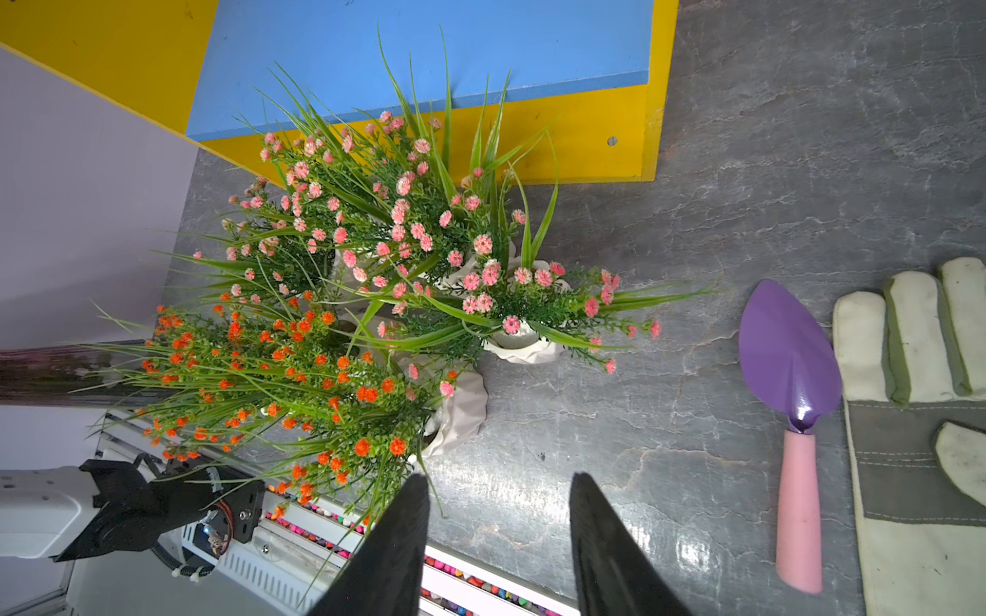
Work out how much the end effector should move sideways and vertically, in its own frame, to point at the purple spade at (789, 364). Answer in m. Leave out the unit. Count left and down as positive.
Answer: [-0.219, 0.069]
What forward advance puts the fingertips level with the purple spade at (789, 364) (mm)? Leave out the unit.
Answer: 151
